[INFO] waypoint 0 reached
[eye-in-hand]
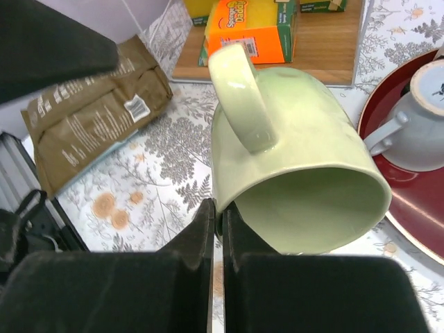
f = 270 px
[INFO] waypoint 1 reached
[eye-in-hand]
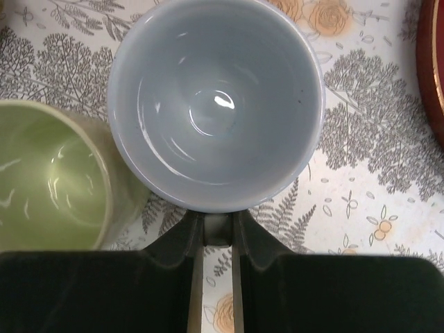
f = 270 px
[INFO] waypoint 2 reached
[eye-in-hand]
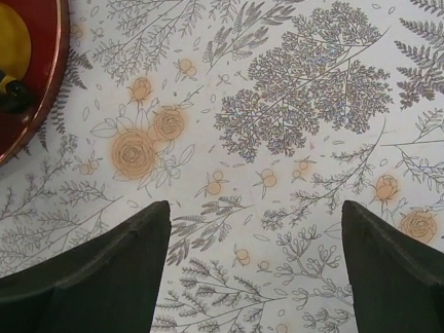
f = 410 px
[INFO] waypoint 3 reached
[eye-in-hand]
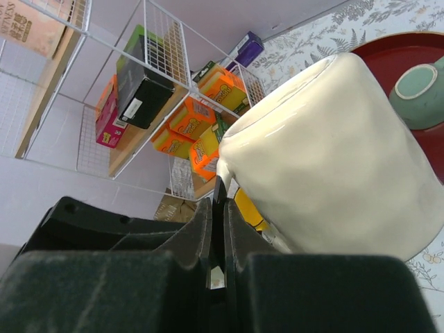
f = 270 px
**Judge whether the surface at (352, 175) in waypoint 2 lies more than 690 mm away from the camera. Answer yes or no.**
No

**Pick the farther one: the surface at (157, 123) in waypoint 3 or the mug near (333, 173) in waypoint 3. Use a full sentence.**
Of the two, the surface at (157, 123) in waypoint 3 and the mug near (333, 173) in waypoint 3, the farther is the surface at (157, 123) in waypoint 3.

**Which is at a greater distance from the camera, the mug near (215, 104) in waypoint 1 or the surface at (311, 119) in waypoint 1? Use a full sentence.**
Looking at the mug near (215, 104) in waypoint 1 and the surface at (311, 119) in waypoint 1, the one further back is the mug near (215, 104) in waypoint 1.

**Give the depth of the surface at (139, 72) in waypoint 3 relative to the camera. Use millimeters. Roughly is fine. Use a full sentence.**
The surface at (139, 72) in waypoint 3 is at a depth of 434 mm.

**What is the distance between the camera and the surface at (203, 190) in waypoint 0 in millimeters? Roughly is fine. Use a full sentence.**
The depth of the surface at (203, 190) in waypoint 0 is 384 mm.

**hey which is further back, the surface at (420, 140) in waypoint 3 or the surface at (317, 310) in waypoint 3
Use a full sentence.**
Comparing the surface at (420, 140) in waypoint 3 with the surface at (317, 310) in waypoint 3, the object at greater depth is the surface at (420, 140) in waypoint 3.

